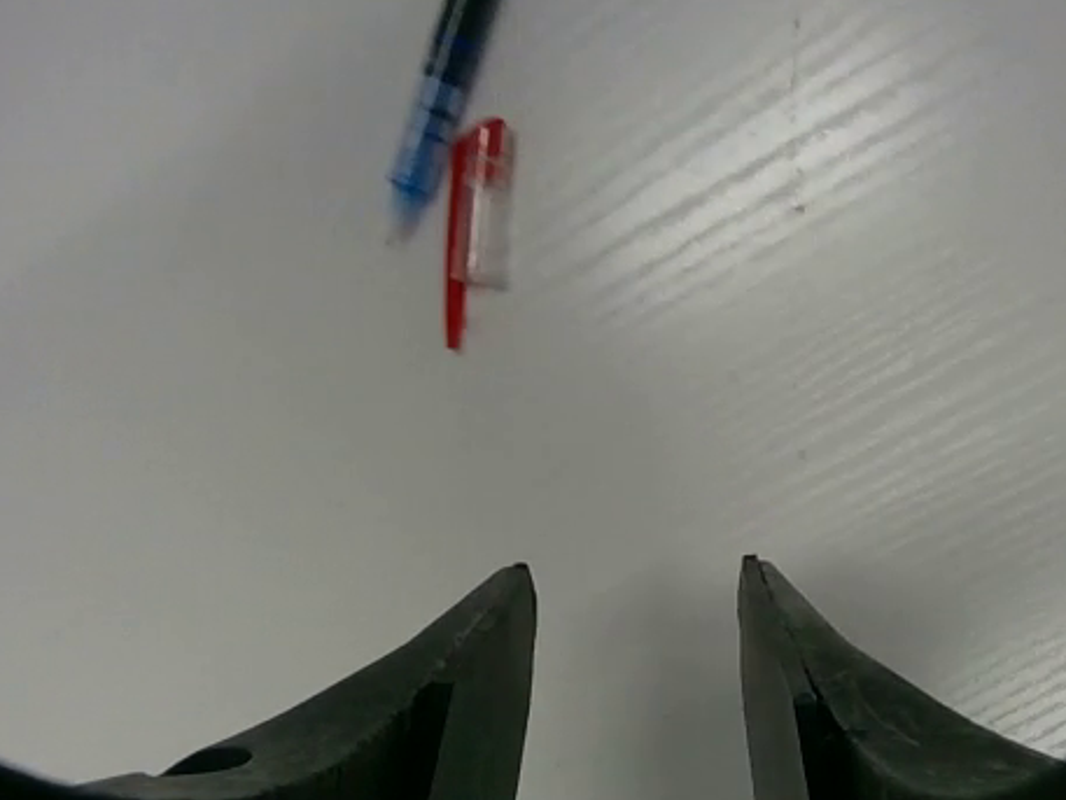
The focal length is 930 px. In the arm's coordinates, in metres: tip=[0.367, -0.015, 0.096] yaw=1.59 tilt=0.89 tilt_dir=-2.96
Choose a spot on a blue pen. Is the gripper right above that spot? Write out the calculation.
Blue pen: at (467, 15)
Spot straight below the gripper: (699, 549)
Gap right in the picture: about -0.047 m
Gap up in the picture: about 0.119 m
Picture right, in the arm's axes = (cos(yaw), sin(yaw)) = (cos(1.59), sin(1.59)) = (-0.019, 1.000)
Picture up, in the arm's axes = (-sin(yaw), cos(yaw)) = (-1.000, -0.019)
Move = gap right * picture right + gap up * picture up = -0.047 * (-0.019, 1.000) + 0.119 * (-1.000, -0.019) = (-0.118, -0.049) m
Goal = tip + move = (0.367, -0.015) + (-0.118, -0.049) = (0.249, -0.064) m
Distance to move = sqrt((-0.118)^2 + (-0.049)^2) = 0.128 m
Lined up (within 0.02 m)? 0.128 >= 0.02, so no
